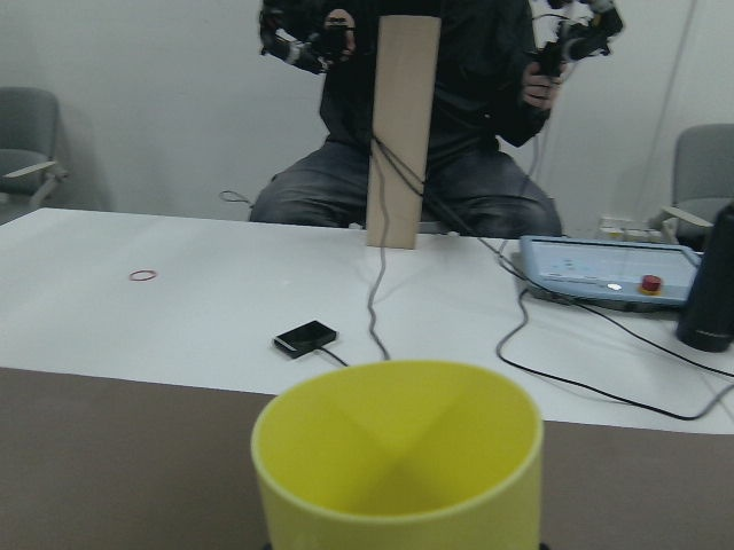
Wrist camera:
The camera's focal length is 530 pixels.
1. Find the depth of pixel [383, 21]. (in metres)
roughly 0.826m
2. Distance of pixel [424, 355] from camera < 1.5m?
yes
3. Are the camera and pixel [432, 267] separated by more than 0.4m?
yes
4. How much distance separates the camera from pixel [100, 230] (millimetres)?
roughly 1047mm
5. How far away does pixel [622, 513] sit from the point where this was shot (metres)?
roughly 0.329m
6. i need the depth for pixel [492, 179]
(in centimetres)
roughly 113.7cm
